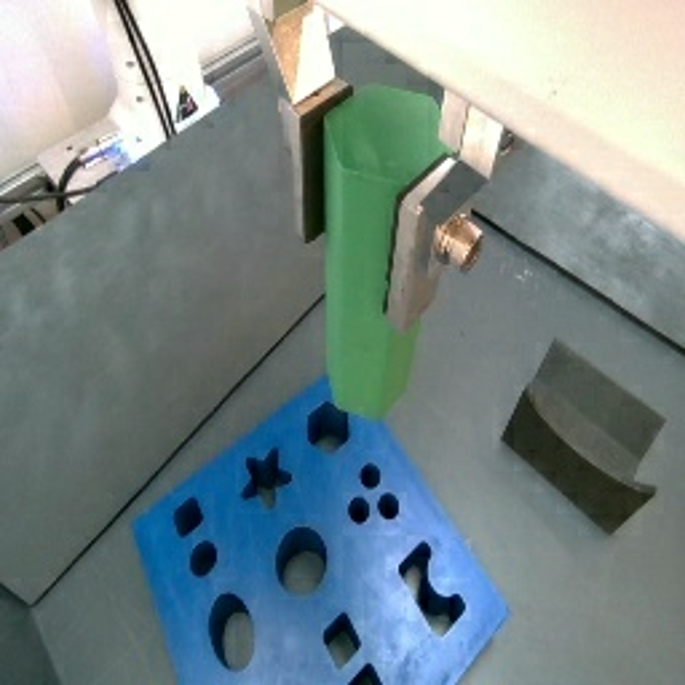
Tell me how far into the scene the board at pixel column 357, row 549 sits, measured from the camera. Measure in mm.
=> The depth is 354 millimetres.
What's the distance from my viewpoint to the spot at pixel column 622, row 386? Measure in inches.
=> Estimated at 19.1 inches.
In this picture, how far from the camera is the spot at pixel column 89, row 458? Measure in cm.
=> The depth is 39.6 centimetres.
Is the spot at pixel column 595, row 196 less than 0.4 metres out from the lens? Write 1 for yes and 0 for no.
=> 0
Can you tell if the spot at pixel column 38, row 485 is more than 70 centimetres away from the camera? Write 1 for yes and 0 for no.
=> 0
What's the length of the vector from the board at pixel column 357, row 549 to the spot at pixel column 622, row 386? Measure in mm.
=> They're about 356 millimetres apart.
